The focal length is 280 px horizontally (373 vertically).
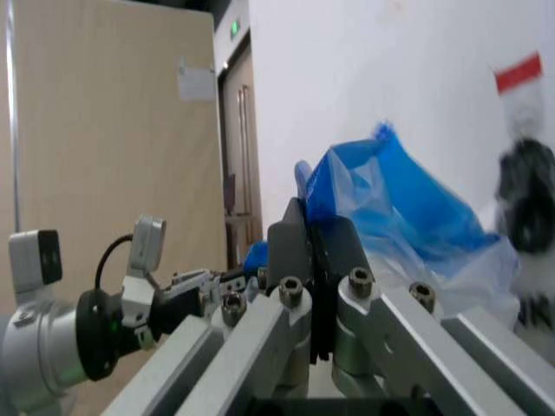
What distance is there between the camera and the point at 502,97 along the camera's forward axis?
0.404 meters

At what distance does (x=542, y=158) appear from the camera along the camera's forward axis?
1.157 feet

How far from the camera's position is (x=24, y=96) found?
177.1cm

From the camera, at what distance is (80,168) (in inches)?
74.65

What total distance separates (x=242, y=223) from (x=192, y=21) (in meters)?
1.925

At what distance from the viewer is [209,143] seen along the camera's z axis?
2.310 meters

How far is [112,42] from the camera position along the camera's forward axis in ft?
6.568

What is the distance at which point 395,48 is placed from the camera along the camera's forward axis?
1.817 feet

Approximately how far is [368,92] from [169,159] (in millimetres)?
1849

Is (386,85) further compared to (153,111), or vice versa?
(153,111)

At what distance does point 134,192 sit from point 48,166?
20.63 inches

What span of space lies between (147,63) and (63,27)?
52.6 cm

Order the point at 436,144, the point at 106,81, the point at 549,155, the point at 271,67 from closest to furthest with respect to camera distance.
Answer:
1. the point at 549,155
2. the point at 436,144
3. the point at 271,67
4. the point at 106,81

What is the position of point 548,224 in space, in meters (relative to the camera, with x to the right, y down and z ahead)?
(0.347, 0.013, 0.352)

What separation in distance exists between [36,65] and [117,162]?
2.099ft

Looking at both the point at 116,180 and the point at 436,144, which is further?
the point at 116,180

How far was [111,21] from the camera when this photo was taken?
200.4cm

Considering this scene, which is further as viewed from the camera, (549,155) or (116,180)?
(116,180)

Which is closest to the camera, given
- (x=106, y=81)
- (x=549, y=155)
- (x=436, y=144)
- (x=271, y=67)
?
(x=549, y=155)

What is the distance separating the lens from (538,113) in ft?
1.215

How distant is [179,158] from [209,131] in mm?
302

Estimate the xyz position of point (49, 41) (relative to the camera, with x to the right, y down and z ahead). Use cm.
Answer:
(-147.1, -84.0, 183.5)

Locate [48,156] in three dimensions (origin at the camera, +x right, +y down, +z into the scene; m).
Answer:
(-1.465, -0.269, 1.822)
